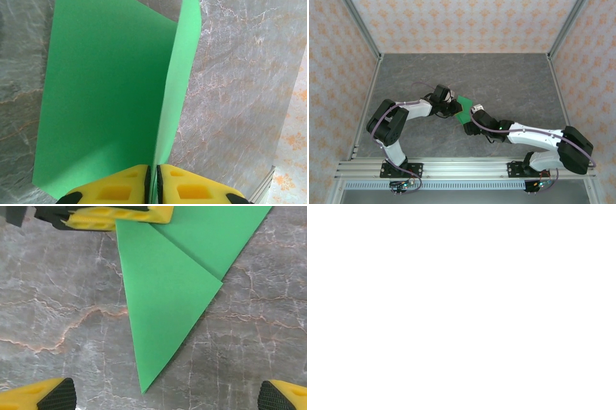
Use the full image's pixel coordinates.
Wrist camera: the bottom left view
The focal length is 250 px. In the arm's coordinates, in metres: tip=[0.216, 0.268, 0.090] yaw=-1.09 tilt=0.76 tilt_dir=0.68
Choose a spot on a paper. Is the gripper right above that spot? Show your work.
Paper: pixel (162, 306)
Going straight down, the gripper lands at: (188, 381)
Offset right in the picture ≈ -0.014 m
Offset up in the picture ≈ 0.049 m
Picture right, in the arm's axes = (cos(yaw), sin(yaw)) = (cos(-1.09), sin(-1.09)) = (0.462, -0.887)
Picture up, in the arm's axes = (-sin(yaw), cos(yaw)) = (0.887, 0.462)
Move = offset right × picture right + offset up × picture up = -0.014 × (0.462, -0.887) + 0.049 × (0.887, 0.462) = (0.037, 0.035) m
Goal = tip + move = (0.216, 0.268) + (0.037, 0.035) = (0.253, 0.303) m
Distance to move = √(0.037² + 0.035²) = 0.051 m
Lined up (within 0.02 m)? 0.051 ≥ 0.02, so no
